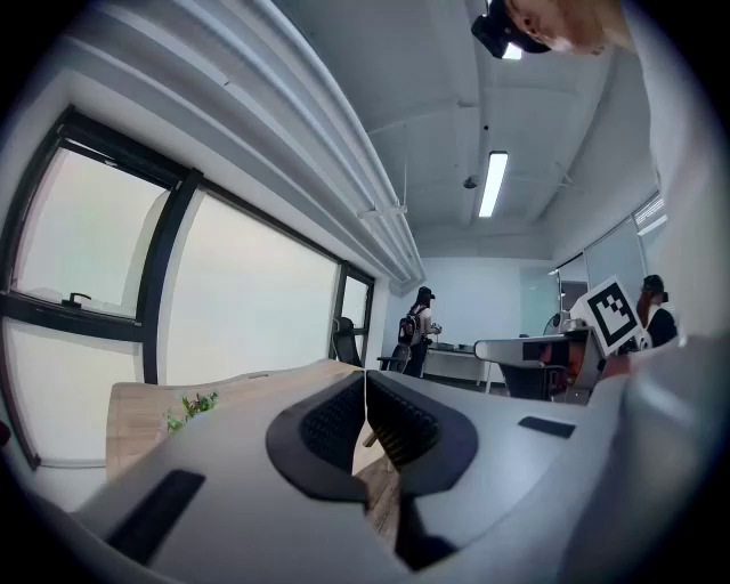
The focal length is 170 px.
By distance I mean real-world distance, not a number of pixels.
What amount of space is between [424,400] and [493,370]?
3776 millimetres

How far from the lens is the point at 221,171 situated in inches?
25.36

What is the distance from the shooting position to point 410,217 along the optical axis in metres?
3.53

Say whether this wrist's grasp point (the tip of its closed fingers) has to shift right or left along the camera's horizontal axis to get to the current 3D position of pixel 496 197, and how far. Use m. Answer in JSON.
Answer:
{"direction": "right", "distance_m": 1.788}

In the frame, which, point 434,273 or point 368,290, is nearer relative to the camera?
point 368,290

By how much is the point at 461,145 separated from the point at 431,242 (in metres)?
2.15

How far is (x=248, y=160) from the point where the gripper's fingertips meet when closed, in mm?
1111

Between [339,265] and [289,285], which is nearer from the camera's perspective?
[289,285]

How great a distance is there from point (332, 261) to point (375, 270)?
693 mm

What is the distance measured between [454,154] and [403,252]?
1.56 m

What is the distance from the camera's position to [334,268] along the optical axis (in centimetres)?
201.9

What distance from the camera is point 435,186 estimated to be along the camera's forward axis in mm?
2498

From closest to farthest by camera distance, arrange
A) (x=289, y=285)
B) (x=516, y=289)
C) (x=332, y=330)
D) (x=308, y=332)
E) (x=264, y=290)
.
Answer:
1. (x=264, y=290)
2. (x=289, y=285)
3. (x=308, y=332)
4. (x=332, y=330)
5. (x=516, y=289)

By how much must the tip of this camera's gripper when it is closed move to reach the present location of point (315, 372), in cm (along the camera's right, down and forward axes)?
(-31.8, 48.1, 92.2)

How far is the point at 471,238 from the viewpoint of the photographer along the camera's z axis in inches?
128.77

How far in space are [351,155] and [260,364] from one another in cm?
159.0

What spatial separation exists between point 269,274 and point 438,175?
270.4 centimetres

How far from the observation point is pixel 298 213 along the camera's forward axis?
108.4 cm

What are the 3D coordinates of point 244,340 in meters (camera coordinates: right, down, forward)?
(-0.851, 0.361, 1.068)

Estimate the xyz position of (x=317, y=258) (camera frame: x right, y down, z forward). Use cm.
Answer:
(-47.4, -33.2, 173.6)

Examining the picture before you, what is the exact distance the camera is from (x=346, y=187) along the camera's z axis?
1.06m

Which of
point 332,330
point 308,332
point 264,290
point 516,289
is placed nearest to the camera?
point 264,290

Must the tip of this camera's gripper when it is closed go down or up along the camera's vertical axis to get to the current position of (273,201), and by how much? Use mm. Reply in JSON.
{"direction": "up", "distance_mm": 616}

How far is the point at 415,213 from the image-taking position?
337.2 centimetres

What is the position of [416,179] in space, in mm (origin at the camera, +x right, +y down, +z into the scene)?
(864, -1789, 2434)

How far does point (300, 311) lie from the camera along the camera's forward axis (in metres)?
1.56

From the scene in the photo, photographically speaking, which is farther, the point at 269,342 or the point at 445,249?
the point at 445,249
